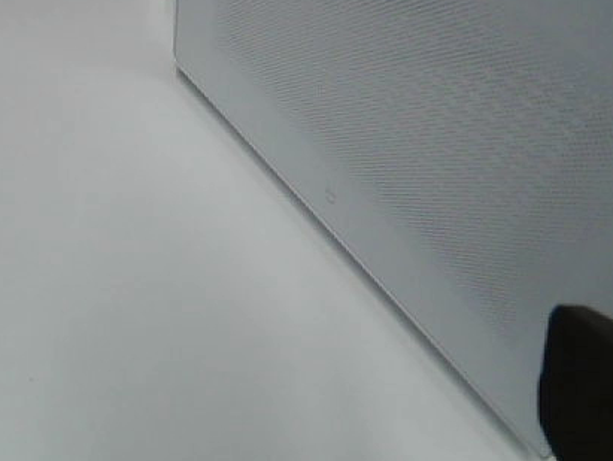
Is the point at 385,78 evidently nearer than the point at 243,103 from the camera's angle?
Yes

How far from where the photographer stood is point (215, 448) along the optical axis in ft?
1.20

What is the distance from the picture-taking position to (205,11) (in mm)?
450

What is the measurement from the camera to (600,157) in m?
0.25

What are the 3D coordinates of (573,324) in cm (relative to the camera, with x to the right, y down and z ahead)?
(4.0, 1.4, 11.7)

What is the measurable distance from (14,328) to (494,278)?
0.24 metres

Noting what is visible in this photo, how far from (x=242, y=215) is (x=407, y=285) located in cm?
12.2

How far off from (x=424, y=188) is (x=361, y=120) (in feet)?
0.16

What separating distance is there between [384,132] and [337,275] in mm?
124

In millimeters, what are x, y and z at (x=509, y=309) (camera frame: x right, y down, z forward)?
(85, 33, 321)

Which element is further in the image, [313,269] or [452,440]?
[313,269]

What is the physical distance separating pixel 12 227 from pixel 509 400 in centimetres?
28.5

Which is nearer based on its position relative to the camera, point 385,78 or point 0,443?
point 385,78

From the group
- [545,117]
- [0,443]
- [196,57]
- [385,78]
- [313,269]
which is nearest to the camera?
[545,117]

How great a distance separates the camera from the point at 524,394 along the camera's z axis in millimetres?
344

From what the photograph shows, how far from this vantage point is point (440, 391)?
402 millimetres

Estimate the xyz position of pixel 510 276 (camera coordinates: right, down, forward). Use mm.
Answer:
(83, 18, 310)

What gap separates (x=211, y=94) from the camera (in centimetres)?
48.5

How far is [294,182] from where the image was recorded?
0.43 meters

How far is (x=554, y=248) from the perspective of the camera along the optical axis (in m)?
0.28

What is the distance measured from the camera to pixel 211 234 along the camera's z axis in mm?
441

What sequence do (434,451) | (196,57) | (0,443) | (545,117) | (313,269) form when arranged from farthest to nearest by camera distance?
(196,57) → (313,269) → (434,451) → (0,443) → (545,117)

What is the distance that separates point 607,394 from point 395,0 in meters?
0.22
